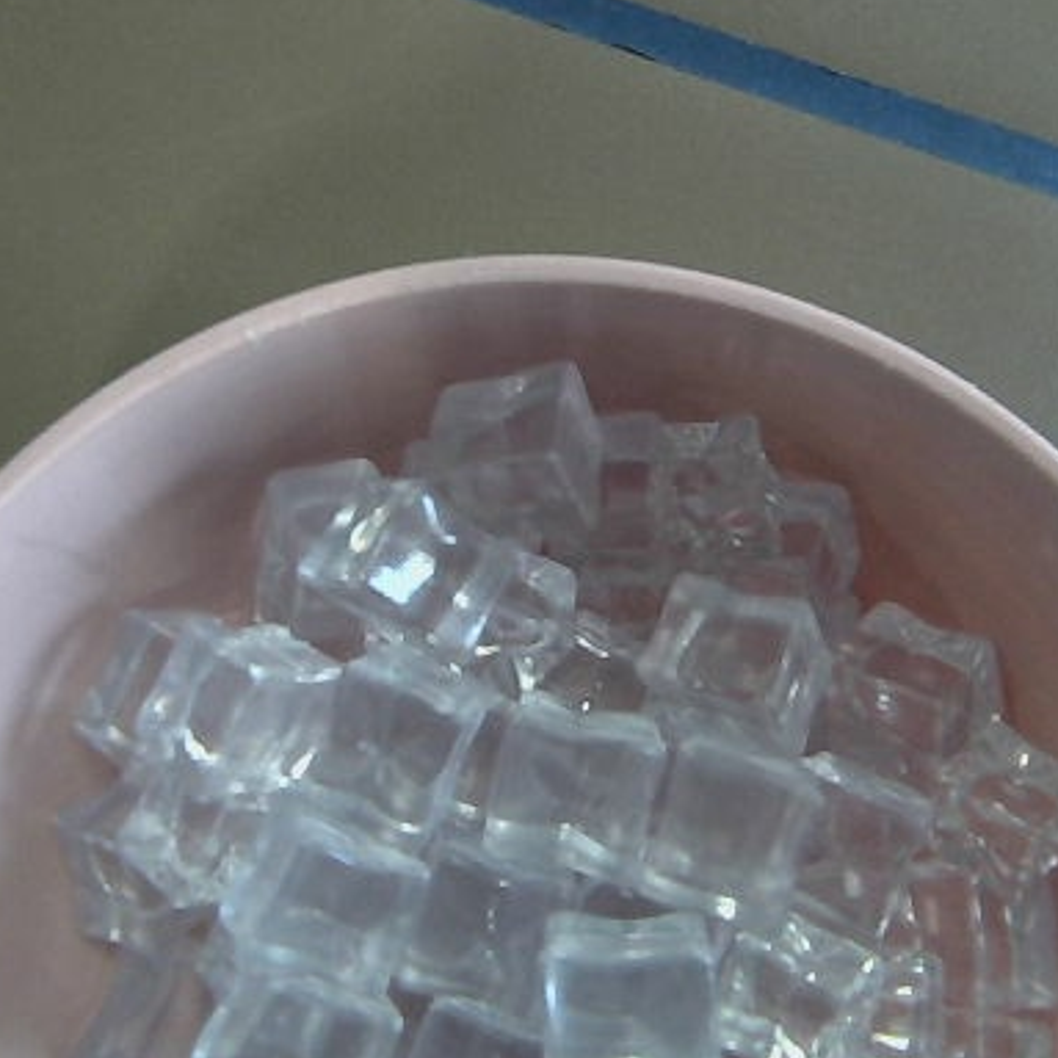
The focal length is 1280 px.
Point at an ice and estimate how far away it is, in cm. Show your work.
Pixel: (628, 984)
Opposite edges: (548, 987), (714, 987)
Span in the image = 714 - 548 = 166 px
Physical span: about 2.5 cm
Depth = focal length * physical span / span in the image = 1280 * 2.5 / 166 = 19.3 cm
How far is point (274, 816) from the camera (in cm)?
20.0
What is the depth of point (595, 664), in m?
0.210
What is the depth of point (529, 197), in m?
0.260
